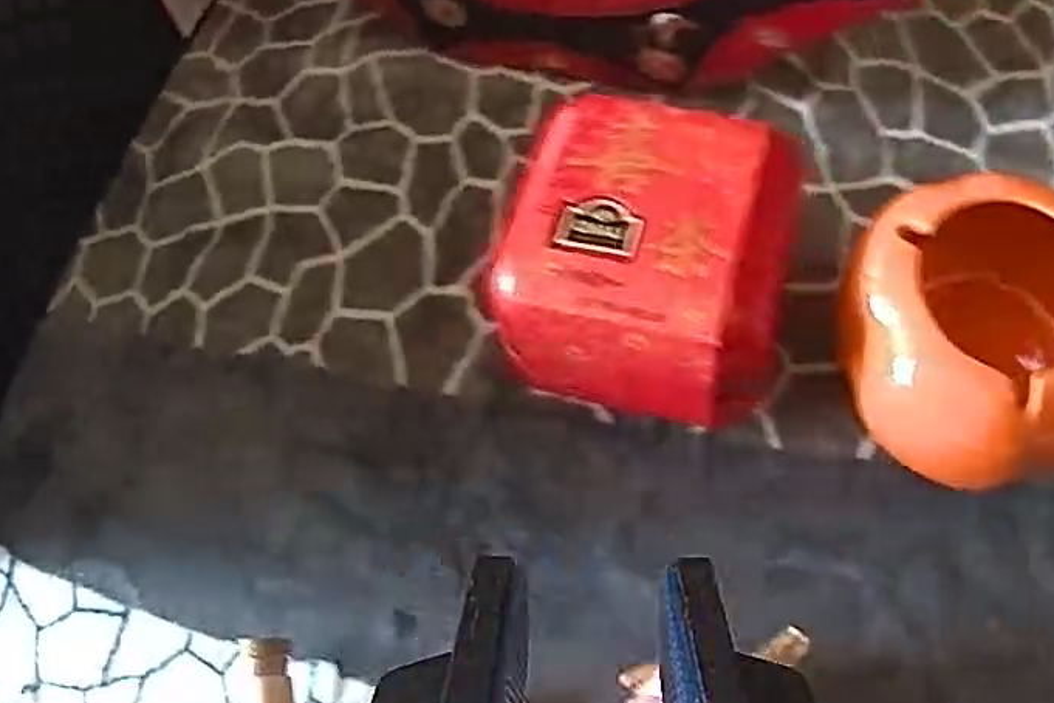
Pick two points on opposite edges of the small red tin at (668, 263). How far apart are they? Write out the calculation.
Physical size: about 7.6 cm
Opposite edges: (498, 230), (785, 287)
Apparent size = sqrt((785 - 498)^2 + (287 - 230)^2) = 293 px
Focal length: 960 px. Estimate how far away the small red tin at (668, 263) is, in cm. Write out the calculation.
Depth = focal length * physical size / apparent size = 960 * 7.6 / 293 = 24.9 cm
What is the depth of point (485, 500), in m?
0.278
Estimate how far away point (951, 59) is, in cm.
33.9
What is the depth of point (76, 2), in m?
0.303
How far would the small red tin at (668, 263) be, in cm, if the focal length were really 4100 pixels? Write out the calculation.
Depth = focal length * physical size / apparent size = 4100 * 7.6 / 293 = 106.3 cm
